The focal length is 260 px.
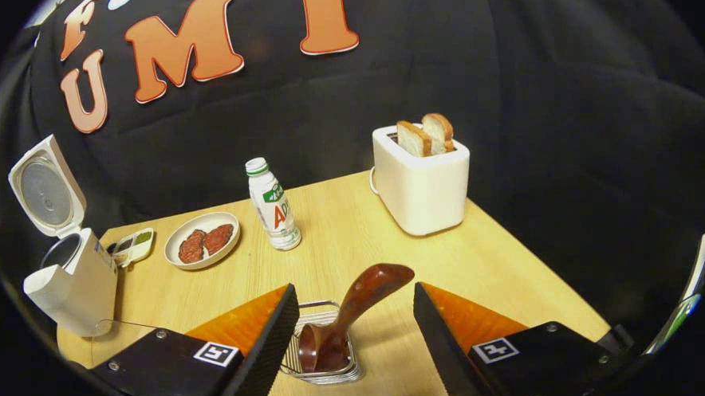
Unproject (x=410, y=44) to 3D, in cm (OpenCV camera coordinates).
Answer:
(16.5, -48.6, 58.6)

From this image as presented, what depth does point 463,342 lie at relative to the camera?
8.1 centimetres

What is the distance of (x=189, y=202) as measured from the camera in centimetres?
71.3

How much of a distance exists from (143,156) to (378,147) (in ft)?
2.30

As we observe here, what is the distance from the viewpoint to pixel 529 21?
415 mm

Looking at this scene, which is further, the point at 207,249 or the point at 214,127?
the point at 214,127

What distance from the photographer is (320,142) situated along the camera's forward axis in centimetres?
70.2

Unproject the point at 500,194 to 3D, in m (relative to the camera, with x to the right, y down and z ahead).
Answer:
(0.519, -0.005, 0.795)

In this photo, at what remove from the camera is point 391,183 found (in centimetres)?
44.0

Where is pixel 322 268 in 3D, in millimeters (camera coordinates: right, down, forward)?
(-49, 132, 408)

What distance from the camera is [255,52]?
519 mm

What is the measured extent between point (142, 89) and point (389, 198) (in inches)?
29.37

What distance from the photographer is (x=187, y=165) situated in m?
0.65

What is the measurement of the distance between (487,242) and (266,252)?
0.40m

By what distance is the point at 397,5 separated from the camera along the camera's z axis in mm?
510

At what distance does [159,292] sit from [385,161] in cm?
53.8

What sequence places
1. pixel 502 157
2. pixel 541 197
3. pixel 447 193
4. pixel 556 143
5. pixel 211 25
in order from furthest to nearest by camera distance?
pixel 502 157
pixel 541 197
pixel 556 143
pixel 211 25
pixel 447 193

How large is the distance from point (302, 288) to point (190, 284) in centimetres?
23.7

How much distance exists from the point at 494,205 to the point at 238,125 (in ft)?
2.91

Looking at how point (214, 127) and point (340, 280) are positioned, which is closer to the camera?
point (340, 280)

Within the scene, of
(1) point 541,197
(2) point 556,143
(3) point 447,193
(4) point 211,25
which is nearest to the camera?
(3) point 447,193

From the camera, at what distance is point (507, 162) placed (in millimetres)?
724

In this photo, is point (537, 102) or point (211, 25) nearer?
point (211, 25)
